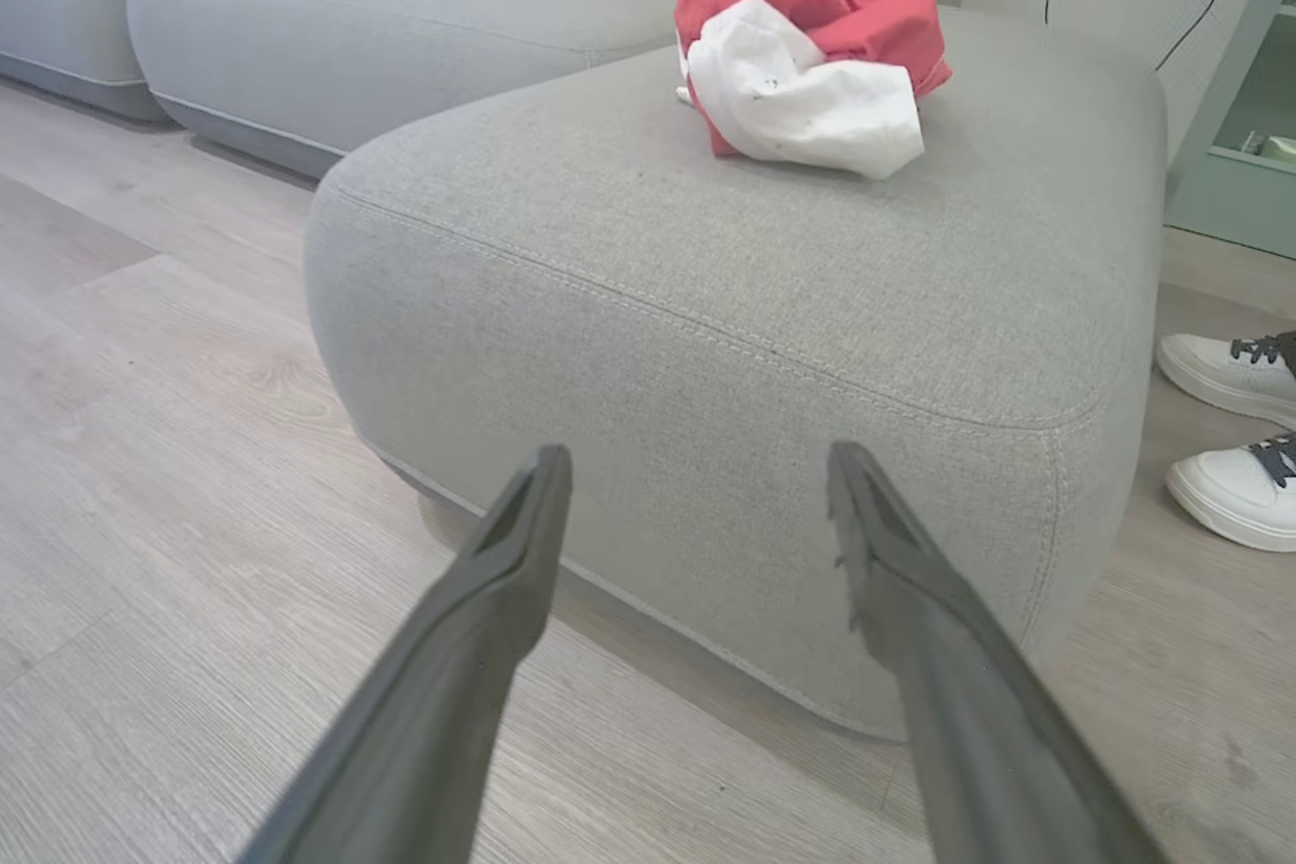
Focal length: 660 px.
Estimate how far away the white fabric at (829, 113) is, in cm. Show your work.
Physical size ~ 14.1 cm
Edge pixels: (691, 46), (916, 156)
Apparent size = sqrt((916 - 691)**2 + (156 - 46)**2) = 250 px
Distance = focal length * physical size / apparent size = 660 * 14.1 / 250 = 37.2 cm
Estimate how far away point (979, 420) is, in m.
0.287
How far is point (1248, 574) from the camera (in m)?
0.650
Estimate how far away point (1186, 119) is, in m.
1.335
